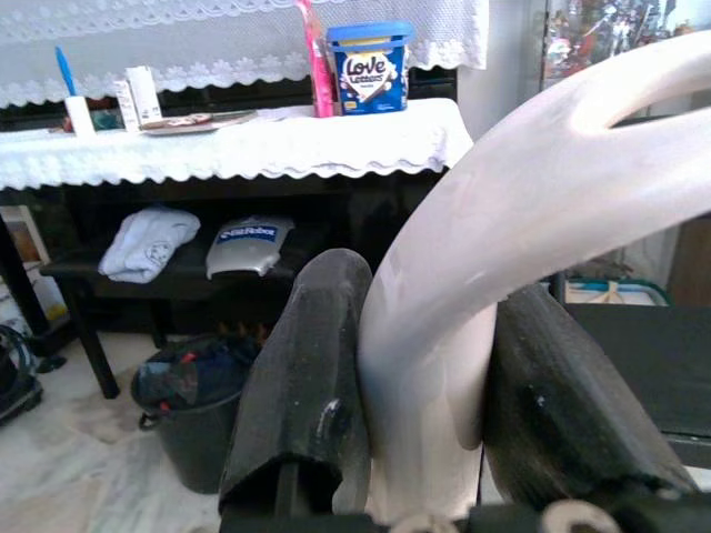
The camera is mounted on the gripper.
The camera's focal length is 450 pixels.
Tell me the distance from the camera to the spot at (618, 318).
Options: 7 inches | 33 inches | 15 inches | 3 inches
33 inches
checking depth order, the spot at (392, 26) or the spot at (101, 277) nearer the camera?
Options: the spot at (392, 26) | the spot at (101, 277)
the spot at (392, 26)
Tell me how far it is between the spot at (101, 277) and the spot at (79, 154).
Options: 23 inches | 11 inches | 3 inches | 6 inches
11 inches
